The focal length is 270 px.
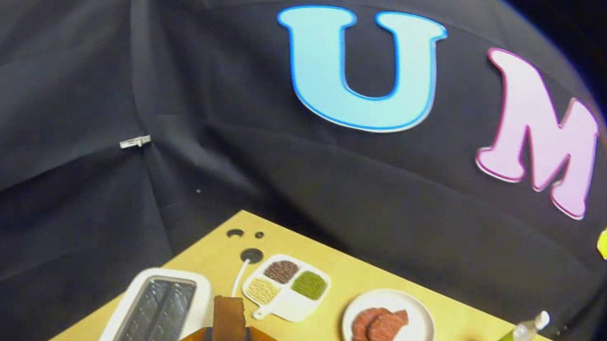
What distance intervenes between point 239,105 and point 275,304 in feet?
1.799

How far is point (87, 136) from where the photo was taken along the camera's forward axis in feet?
1.984

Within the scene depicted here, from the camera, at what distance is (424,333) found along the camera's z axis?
0.408 m

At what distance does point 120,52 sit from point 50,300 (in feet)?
3.229

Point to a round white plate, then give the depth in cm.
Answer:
(388, 328), 40.6 cm

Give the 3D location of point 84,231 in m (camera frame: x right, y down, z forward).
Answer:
(-0.681, 0.192, 0.626)

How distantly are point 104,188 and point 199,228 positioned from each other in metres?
0.416

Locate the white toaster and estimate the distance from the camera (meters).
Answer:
(148,322), 0.241 meters

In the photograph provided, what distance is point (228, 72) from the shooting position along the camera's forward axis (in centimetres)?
64.2

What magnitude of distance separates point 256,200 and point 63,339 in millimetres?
665

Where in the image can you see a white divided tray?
(288, 286)

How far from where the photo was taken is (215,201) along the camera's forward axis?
2.928ft

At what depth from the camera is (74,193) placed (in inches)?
23.27

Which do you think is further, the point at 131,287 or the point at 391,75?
the point at 391,75

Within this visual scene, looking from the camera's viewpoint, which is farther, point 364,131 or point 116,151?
point 116,151

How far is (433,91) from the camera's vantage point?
442 mm

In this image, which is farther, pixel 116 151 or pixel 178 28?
pixel 116 151

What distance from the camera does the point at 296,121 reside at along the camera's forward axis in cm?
61.9

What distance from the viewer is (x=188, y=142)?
818 mm

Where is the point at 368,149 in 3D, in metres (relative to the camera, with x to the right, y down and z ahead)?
(0.137, -0.055, 0.562)
